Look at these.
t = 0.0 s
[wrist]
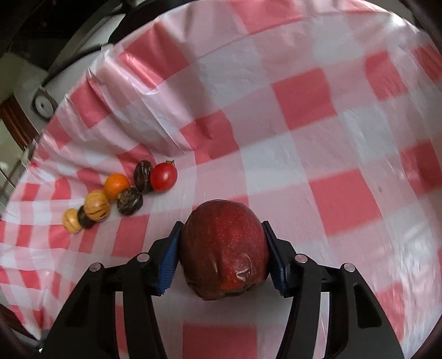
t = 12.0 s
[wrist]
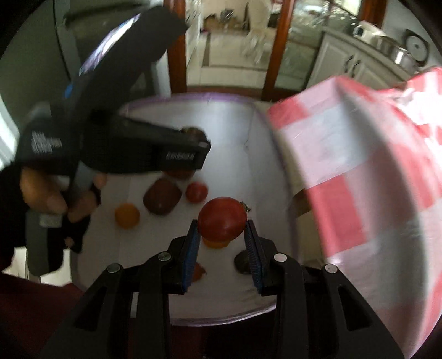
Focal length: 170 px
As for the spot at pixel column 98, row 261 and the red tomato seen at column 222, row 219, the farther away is the spot at pixel column 98, row 261.
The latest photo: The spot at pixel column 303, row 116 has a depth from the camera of 0.132 meters.
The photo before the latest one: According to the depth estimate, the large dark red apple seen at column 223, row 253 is 0.075 meters from the camera.
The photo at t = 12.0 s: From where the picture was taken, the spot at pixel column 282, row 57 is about 1.016 meters away.
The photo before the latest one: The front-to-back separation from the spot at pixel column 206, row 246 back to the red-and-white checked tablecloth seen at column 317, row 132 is 0.063 meters.
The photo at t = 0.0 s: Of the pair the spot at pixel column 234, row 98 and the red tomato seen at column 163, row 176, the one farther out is the red tomato seen at column 163, row 176.
